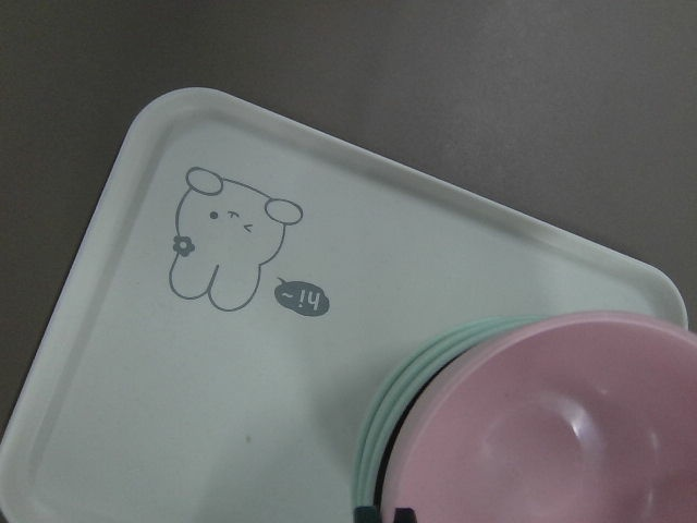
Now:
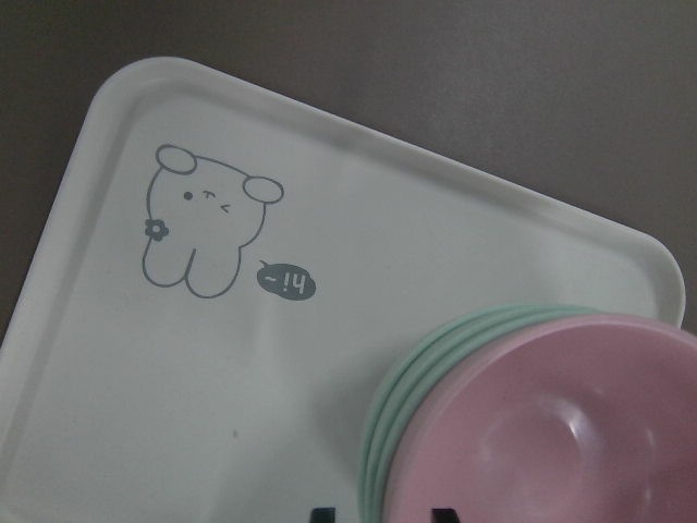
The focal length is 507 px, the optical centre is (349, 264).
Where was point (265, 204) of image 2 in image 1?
[284, 225]
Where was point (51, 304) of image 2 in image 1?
[86, 311]
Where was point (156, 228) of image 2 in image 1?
[183, 244]
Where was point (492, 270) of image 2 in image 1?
[497, 294]
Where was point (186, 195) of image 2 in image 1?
[212, 215]
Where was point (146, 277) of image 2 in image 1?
[172, 289]
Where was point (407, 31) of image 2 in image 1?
[425, 64]
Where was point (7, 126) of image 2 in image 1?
[51, 147]
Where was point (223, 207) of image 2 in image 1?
[246, 227]
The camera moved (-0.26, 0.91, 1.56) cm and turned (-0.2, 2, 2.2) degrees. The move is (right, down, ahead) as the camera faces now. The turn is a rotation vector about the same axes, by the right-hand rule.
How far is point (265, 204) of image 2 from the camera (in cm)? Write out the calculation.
Same point in image 1: (284, 225)
Lens distortion: small
Without the rotation = (284, 225) rotated by (0.2, -2, -2.2) degrees = (264, 226)
Disparity in y = 226 - 204 = 22 px
Pixels from centre = 226 - 264 = -38 px
Depth = (focal length · move down - pixels from centre · move ahead) / disparity = (507 · 0.91 - (-38) · 1.56) / 22 = (461.37 - (-59.28)) / 22 = 520.65 / 22 = 23.7 cm
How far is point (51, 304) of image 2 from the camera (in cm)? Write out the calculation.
Same point in image 1: (86, 311)
Lens distortion: small
Without the rotation = (86, 311) rotated by (0.2, -2, -2.2) degrees = (65, 321)
Disparity in y = 321 - 304 = 17 px
Pixels from centre = 321 - 264 = 57 px
Depth = (focal length · move down - pixels from centre · move ahead) / disparity = (507 · 0.91 - 57 · 1.56) / 17 = (461.37 - 88.92) / 17 = 372.45 / 17 = 21.9 cm
